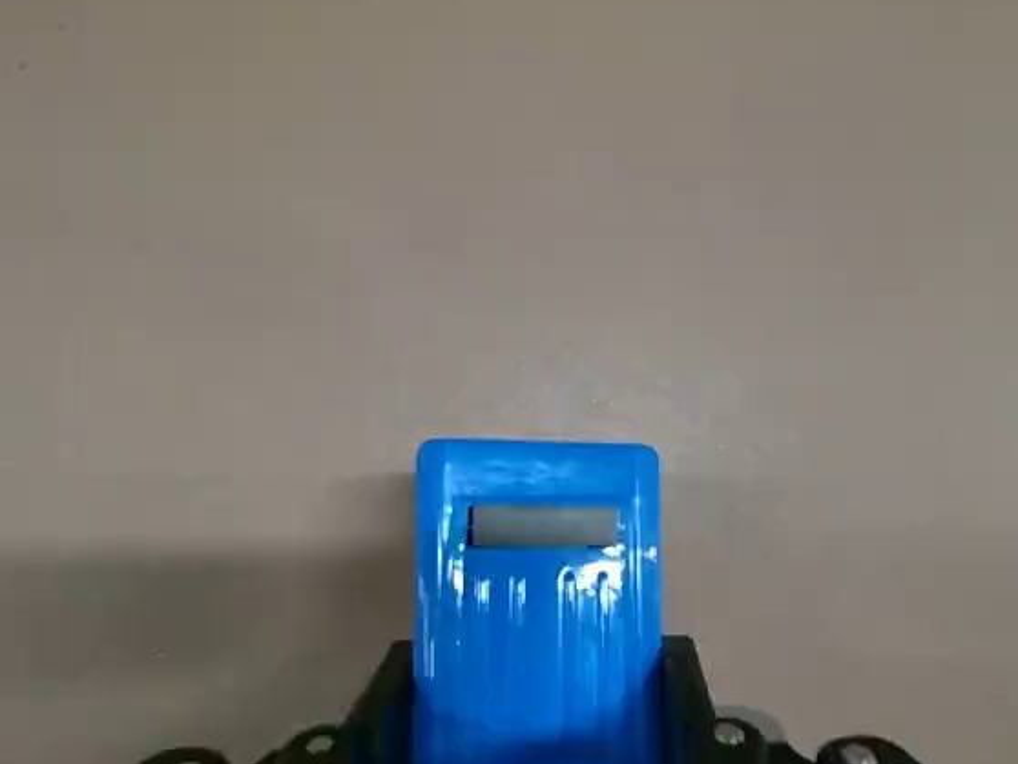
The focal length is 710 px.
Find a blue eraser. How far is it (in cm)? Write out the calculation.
Position in the image: (537, 613)
Edges: (415, 645), (659, 645)
Size in the image = 659 - 415 = 244 px
Real size ≈ 4.8 cm
Depth = focal length · real size / size in the image = 710 · 4.8 / 244 = 14.0 cm
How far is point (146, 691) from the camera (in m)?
0.182
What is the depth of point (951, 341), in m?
0.237
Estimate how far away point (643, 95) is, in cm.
22.8
